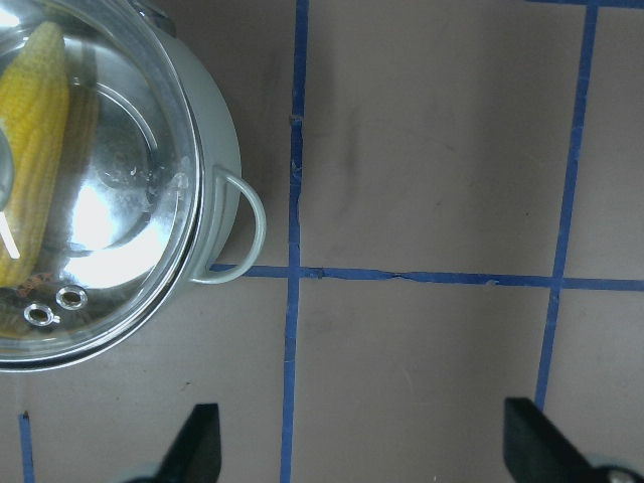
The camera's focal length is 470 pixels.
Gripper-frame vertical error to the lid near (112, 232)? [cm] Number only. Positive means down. -4.5
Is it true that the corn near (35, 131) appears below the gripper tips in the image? no
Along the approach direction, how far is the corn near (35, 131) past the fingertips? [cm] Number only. 15.0
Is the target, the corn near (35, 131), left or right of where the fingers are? left
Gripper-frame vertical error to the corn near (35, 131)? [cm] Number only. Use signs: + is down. -11.5
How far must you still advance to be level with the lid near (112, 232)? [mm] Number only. 197
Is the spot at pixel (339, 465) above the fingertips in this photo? no
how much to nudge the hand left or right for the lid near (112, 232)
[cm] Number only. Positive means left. +17.4
